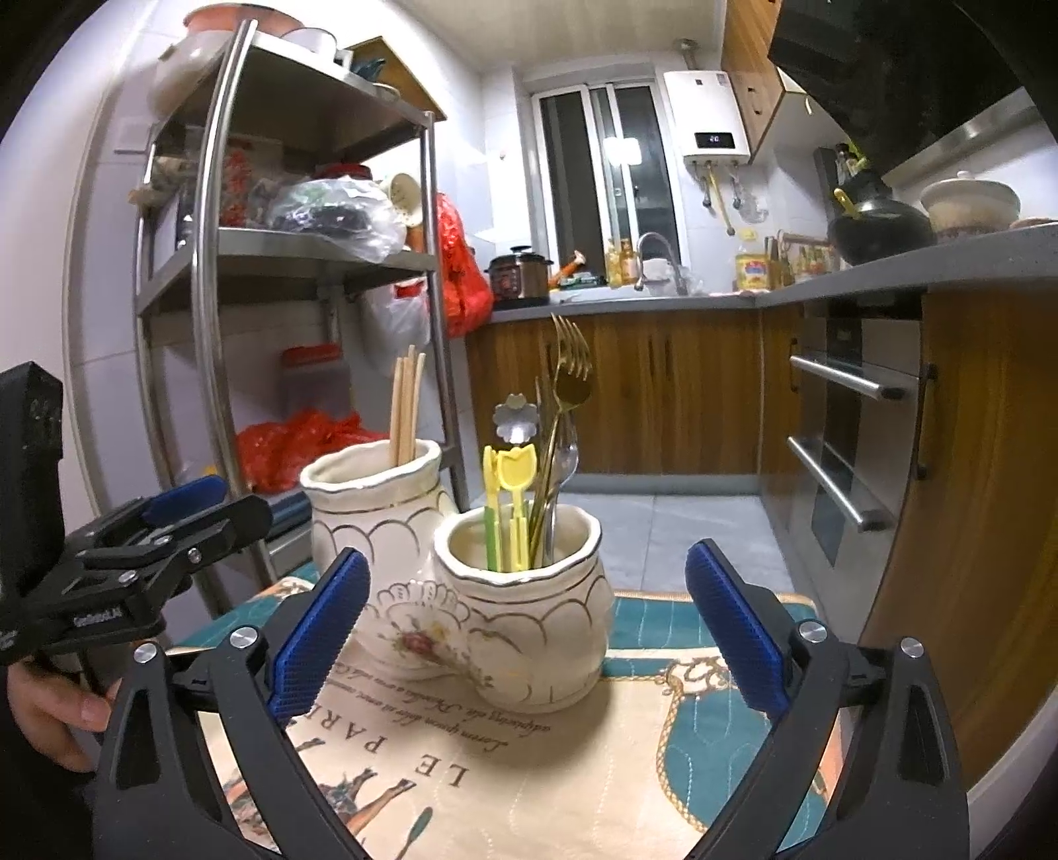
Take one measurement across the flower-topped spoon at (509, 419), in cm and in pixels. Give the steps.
Physical span ≈ 2.7 cm
Edge pixels: (492, 421), (539, 418)
Span in the image = √((539 - 492)² + (421 - 418)²) = 47 px
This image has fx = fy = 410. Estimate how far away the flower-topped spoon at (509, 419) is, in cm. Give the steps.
Distance from the camera = focal length × physical span / span in the image = 410 × 2.7 / 47 = 23.6 cm
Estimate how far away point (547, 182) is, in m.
2.034
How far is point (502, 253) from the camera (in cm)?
198.1
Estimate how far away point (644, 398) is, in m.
1.535
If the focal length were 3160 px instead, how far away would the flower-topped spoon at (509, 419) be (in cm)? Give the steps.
Distance from the camera = focal length × physical span / span in the image = 3160 × 2.7 / 47 = 181.5 cm
